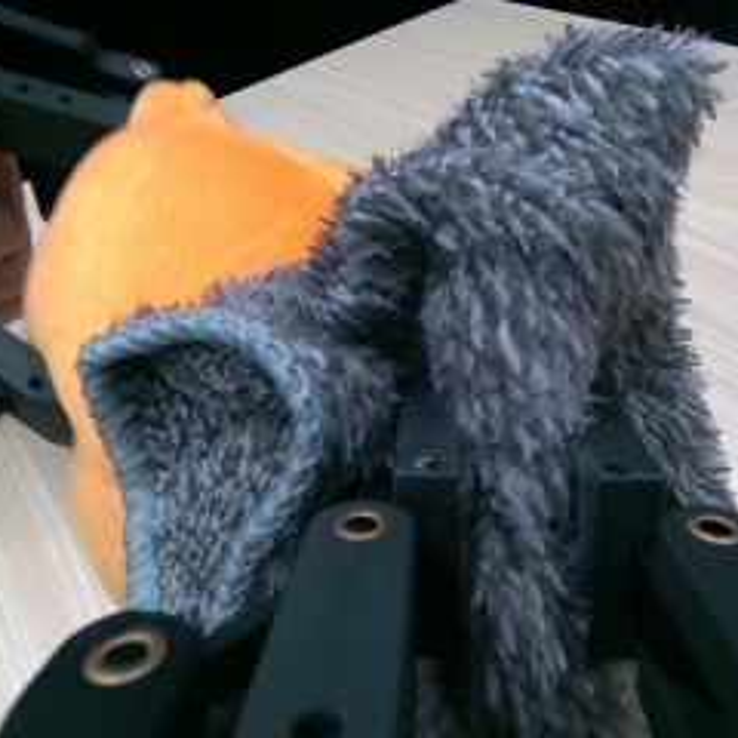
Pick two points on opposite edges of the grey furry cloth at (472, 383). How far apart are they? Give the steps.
Real size ≈ 8.7 cm
Edge pixels: (88, 394), (696, 377)
Apparent size = √((696 - 88)² + (394 - 377)²) = 608 px
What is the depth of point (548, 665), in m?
0.072
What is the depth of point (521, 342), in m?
0.078
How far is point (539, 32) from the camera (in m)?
0.581
